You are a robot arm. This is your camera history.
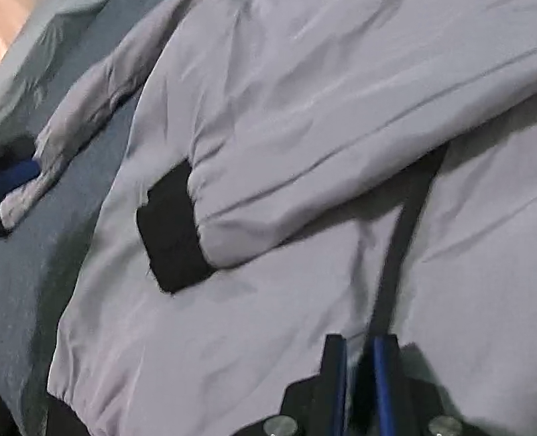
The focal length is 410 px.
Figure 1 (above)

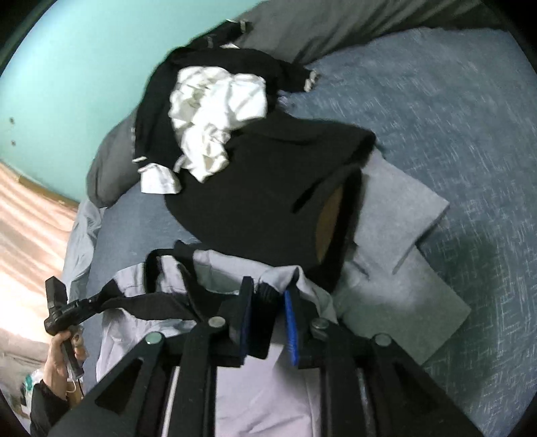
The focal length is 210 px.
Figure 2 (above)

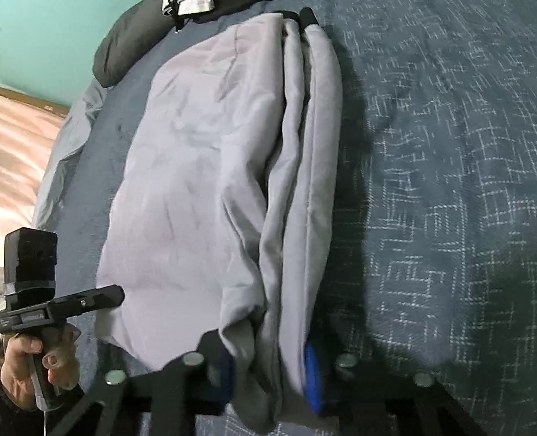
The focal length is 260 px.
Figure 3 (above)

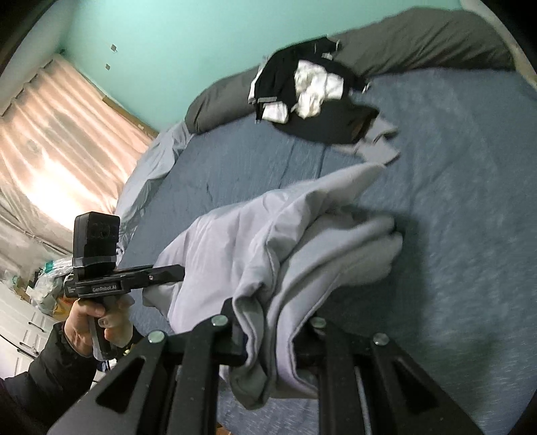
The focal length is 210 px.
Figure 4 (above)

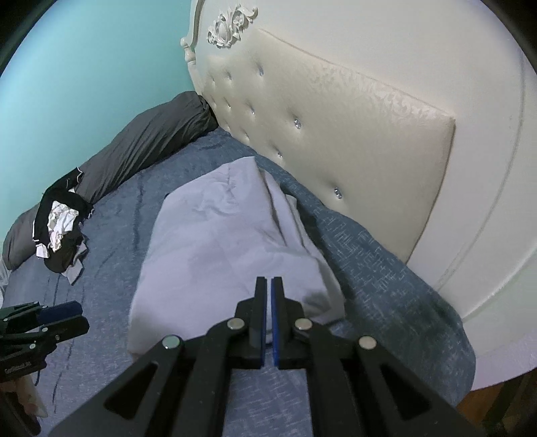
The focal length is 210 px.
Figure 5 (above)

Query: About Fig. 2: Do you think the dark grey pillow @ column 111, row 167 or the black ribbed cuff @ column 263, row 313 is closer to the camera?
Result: the black ribbed cuff
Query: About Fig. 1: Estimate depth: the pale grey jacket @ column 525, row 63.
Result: Around 11.6 cm.
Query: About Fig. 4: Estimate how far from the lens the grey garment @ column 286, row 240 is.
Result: Maybe 11.4 cm.
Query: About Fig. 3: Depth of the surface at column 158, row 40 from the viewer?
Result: The depth is 75.8 cm.
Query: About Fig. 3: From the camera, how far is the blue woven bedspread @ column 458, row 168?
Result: Depth: 10.8 cm.
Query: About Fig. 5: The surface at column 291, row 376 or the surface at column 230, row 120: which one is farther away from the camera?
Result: The surface at column 230, row 120 is further.
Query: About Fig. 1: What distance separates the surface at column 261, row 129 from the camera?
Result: About 21.5 cm.
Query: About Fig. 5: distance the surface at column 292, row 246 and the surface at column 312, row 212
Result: Around 14.0 cm.
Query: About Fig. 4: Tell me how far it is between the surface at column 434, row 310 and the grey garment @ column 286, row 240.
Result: Around 26.6 cm.
